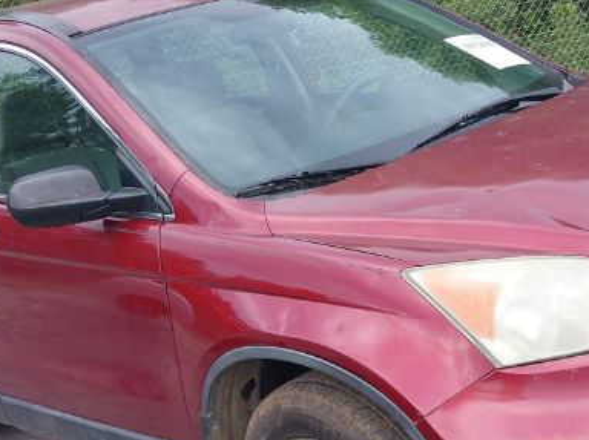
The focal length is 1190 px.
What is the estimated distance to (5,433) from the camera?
5.36 metres

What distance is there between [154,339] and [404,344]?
37.6 inches

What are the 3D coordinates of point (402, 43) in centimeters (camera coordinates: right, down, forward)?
(37, -59, 407)

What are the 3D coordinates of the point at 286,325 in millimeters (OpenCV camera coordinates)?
(-21, 267, 2991)

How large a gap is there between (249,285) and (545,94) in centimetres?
138

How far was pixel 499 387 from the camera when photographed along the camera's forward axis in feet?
8.65

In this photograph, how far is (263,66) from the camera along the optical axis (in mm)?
3777

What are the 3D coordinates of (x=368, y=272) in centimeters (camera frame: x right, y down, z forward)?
(18, 13, 286)

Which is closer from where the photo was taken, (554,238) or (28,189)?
(554,238)

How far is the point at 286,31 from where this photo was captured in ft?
13.0

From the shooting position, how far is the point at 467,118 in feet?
12.0

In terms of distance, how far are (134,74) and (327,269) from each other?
3.51 ft

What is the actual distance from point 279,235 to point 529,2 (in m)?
7.67

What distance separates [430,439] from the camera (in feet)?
8.78

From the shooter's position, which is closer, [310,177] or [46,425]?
[310,177]

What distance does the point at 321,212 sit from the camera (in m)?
3.09

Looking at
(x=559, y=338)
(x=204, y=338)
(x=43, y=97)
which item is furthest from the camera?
(x=43, y=97)

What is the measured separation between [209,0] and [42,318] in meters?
1.20

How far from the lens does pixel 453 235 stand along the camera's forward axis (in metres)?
2.85

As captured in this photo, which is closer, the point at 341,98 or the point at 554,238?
the point at 554,238

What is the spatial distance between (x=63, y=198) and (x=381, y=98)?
105 cm

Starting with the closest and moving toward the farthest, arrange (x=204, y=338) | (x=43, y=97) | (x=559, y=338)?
1. (x=559, y=338)
2. (x=204, y=338)
3. (x=43, y=97)

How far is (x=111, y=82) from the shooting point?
361cm
